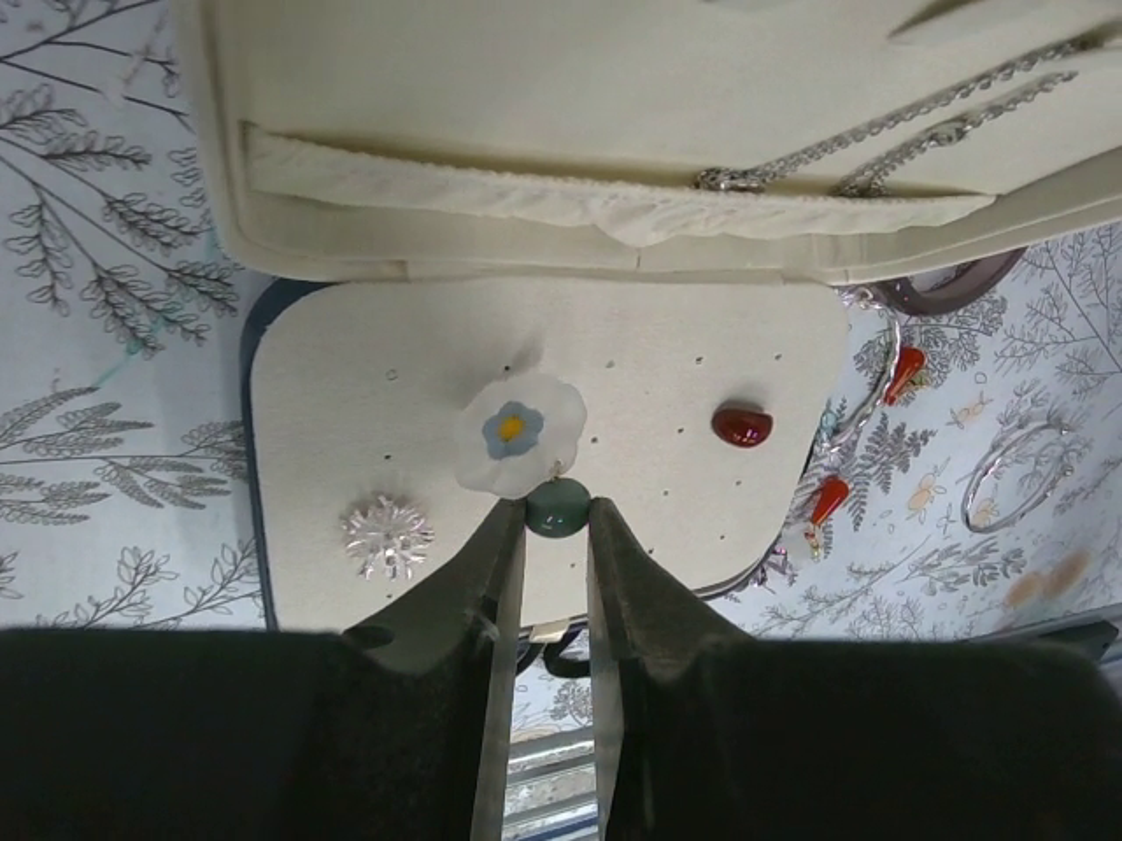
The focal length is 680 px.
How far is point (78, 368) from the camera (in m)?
0.149
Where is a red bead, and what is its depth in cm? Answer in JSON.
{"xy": [742, 428], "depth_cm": 18.4}
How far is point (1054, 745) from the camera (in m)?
0.031
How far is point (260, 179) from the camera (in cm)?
10.4
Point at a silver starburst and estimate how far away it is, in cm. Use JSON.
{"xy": [388, 530], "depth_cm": 15.9}
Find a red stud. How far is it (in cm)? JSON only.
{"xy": [914, 358], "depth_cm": 25.2}
